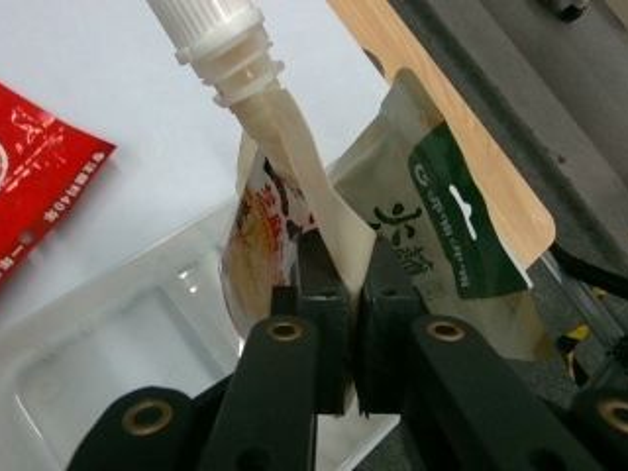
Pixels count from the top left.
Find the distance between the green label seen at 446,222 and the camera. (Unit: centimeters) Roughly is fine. 20
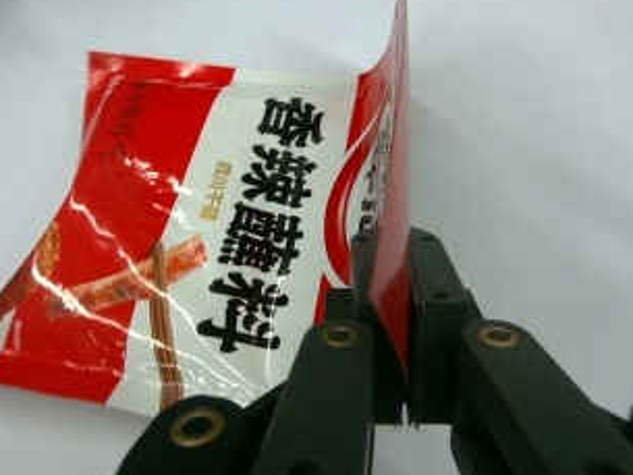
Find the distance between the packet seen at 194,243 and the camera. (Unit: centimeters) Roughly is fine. 16
